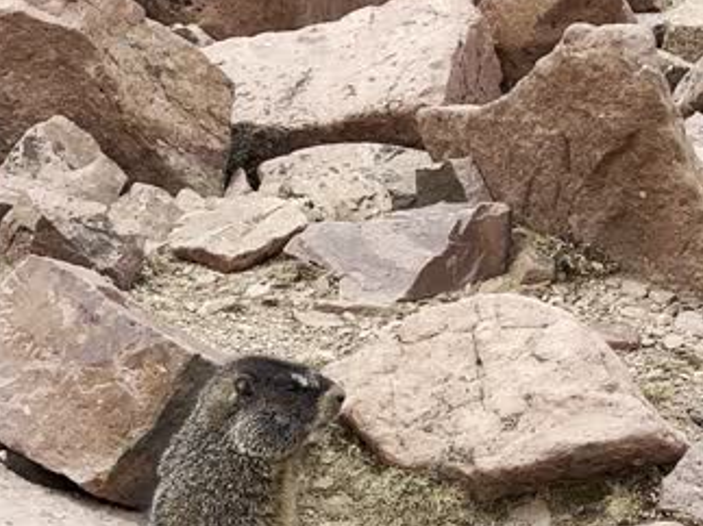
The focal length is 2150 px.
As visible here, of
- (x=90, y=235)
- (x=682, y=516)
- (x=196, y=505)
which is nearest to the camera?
(x=196, y=505)

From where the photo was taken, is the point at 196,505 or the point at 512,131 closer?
the point at 196,505

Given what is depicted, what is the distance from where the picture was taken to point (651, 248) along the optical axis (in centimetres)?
948

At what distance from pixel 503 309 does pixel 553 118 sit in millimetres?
1402

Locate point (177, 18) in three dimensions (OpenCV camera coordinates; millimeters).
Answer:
(-1041, -1463, 12860)

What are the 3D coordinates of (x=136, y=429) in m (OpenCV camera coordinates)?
(-0.77, 0.59, 7.62)

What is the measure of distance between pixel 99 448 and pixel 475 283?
2.45 meters

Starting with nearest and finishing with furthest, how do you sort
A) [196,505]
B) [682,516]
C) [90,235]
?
[196,505] < [682,516] < [90,235]

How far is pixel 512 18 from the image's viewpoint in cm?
1215

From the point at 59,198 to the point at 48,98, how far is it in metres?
1.17

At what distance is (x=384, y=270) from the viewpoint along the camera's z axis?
9516 millimetres

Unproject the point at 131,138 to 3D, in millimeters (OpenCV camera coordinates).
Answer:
(-1091, -621, 10674)

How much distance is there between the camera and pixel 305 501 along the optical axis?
8104 mm

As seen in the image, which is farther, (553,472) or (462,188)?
(462,188)

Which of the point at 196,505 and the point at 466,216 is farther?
the point at 466,216

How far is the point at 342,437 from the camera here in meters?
8.36

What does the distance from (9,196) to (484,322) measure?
235cm

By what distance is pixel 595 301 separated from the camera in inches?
370

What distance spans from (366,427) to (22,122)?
10.7ft

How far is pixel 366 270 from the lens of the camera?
9.52m

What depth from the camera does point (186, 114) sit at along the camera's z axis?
35.7ft

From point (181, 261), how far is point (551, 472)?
2573 mm

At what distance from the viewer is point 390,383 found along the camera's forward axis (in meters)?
8.39
